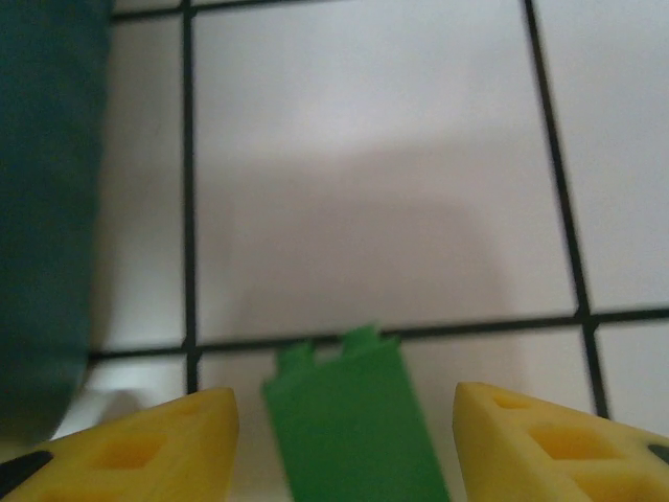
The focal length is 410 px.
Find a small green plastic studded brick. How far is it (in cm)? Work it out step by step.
Location: (345, 418)
Opposite edges: (279, 451), (421, 409)
Size in pixels = √((421 − 279)² + (451 − 409)²) = 148 px
Real size ≈ 2.8 cm
Distance = focal length × real size / size in pixels = 410 × 2.8 / 148 = 7.8 cm
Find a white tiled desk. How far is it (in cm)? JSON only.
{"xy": [366, 157], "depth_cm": 11.1}
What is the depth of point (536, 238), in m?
0.10
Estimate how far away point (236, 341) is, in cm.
10.5
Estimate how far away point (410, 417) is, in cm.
7.8
